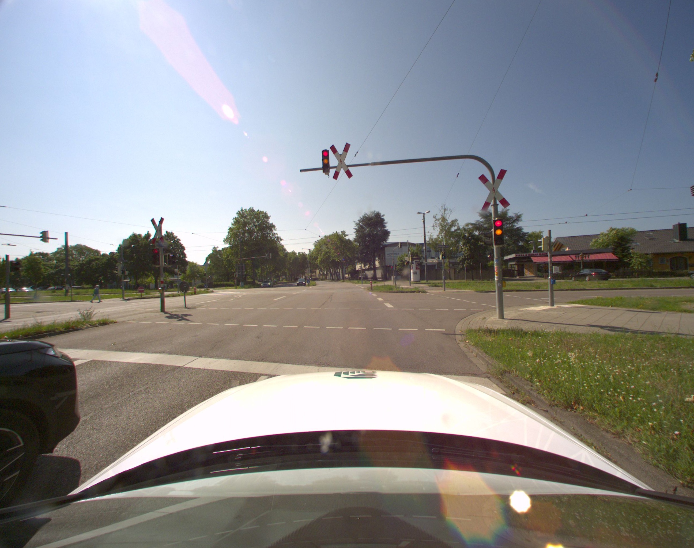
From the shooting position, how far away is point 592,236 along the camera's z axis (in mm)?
46961

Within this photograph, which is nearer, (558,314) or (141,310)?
(558,314)

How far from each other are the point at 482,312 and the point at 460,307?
143cm

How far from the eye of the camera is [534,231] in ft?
231

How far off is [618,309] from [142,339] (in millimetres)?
15422

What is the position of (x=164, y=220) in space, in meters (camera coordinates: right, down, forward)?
(-8.98, -2.48, 12.45)

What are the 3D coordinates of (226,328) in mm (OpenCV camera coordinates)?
(-3768, 1659, 7789)

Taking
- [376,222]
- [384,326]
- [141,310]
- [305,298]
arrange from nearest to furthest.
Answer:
[384,326] < [141,310] < [305,298] < [376,222]

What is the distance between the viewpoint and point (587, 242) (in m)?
44.9

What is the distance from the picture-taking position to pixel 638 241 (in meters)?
41.5

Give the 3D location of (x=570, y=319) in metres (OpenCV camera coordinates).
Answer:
(6.58, 1.40, 7.80)

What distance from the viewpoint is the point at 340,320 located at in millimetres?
8600

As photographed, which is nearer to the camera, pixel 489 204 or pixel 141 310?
pixel 489 204

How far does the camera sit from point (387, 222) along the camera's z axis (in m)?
67.0

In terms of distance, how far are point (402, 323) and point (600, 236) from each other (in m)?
49.4

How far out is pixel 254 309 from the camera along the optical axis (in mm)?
12287

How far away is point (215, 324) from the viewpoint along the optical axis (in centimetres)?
833

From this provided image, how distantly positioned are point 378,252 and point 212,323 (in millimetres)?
59117

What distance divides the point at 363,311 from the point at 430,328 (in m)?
4.09

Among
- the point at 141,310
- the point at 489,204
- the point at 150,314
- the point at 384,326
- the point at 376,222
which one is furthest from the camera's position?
the point at 376,222

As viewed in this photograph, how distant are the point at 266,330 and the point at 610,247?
4935 cm

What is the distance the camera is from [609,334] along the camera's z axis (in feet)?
16.9

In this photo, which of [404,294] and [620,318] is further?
[404,294]
